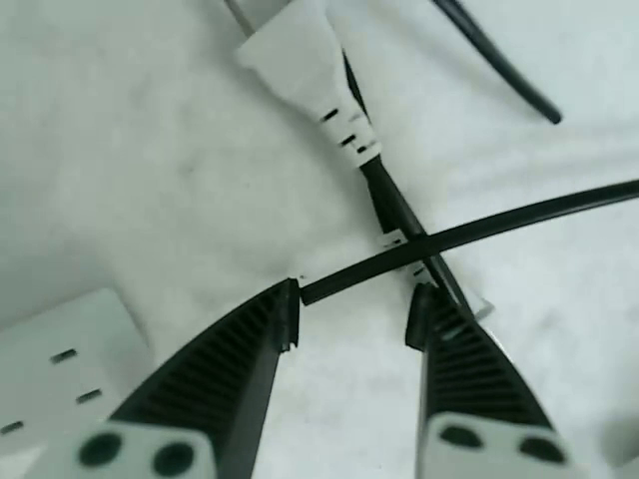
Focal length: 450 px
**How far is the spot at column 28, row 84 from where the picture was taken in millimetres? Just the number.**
104

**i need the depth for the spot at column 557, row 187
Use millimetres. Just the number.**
124

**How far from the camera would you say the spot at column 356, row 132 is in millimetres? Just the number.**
114

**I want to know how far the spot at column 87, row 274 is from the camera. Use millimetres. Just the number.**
117

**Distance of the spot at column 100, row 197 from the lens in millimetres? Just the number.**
112

